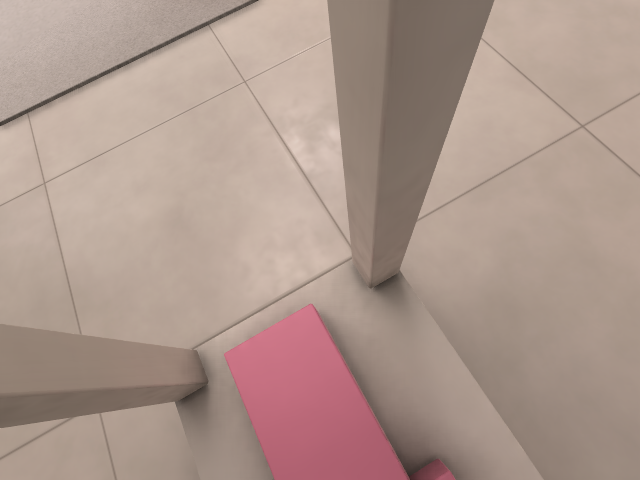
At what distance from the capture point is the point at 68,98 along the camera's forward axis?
60.4cm

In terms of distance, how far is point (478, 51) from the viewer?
1.744 ft

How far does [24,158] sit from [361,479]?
2.248 feet

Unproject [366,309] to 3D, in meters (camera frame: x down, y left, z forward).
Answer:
(0.070, -0.047, 0.340)

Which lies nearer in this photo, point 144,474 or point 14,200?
point 144,474

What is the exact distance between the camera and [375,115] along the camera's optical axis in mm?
118

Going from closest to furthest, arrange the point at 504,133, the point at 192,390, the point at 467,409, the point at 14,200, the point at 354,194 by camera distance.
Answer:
the point at 354,194 → the point at 467,409 → the point at 192,390 → the point at 504,133 → the point at 14,200

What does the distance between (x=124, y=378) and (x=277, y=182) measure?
32.6cm

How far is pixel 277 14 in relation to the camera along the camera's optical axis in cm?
61.9

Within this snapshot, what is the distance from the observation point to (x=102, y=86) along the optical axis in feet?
1.983

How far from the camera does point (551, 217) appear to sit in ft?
1.382

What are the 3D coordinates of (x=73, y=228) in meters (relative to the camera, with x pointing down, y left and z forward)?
(-0.017, 0.365, 0.500)

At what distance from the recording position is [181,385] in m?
0.284

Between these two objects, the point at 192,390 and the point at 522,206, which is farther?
the point at 522,206

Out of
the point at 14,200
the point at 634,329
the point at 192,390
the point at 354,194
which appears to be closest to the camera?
the point at 354,194

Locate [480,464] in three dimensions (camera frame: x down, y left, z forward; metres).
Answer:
(0.188, -0.134, 0.283)

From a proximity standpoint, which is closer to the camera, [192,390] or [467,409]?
[467,409]

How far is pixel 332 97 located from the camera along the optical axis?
0.533 meters

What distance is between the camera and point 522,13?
1.803ft

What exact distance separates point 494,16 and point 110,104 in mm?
663

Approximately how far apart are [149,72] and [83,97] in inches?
4.89

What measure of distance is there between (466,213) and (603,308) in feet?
0.586

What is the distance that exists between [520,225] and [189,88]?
553 mm
